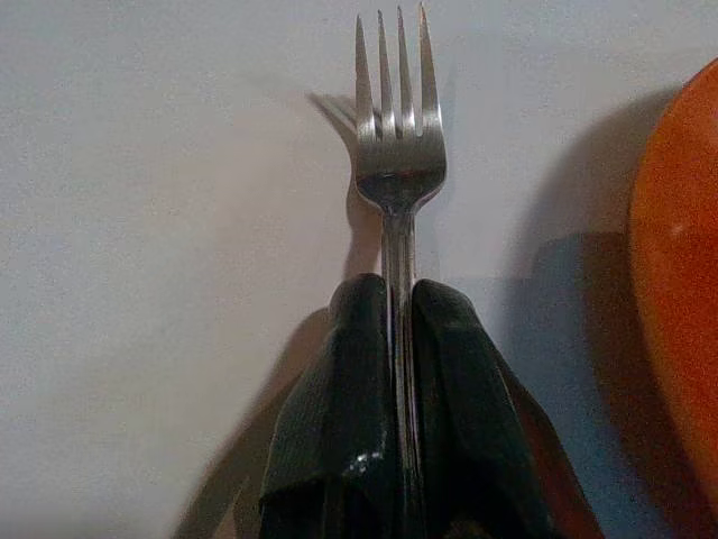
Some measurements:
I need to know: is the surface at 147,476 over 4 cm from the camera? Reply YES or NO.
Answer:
YES
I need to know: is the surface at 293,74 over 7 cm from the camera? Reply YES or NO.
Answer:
YES
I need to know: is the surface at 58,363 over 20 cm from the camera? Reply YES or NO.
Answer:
NO
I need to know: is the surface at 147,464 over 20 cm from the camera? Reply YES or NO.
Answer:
NO
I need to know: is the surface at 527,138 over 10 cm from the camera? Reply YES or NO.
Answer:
YES
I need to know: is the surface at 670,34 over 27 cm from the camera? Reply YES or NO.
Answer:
NO
